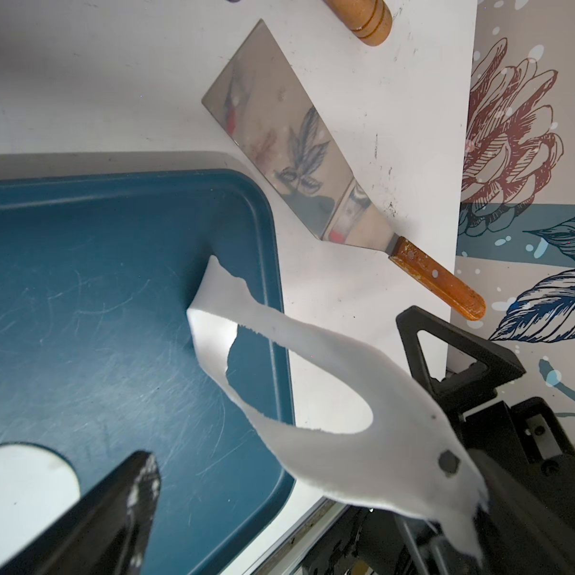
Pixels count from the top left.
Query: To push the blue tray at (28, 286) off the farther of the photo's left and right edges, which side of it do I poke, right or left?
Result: left
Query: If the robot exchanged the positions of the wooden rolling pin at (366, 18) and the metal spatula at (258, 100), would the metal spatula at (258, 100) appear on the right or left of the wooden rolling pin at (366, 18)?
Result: right
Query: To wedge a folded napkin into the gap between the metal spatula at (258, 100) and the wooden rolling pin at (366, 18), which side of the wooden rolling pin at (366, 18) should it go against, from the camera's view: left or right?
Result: left
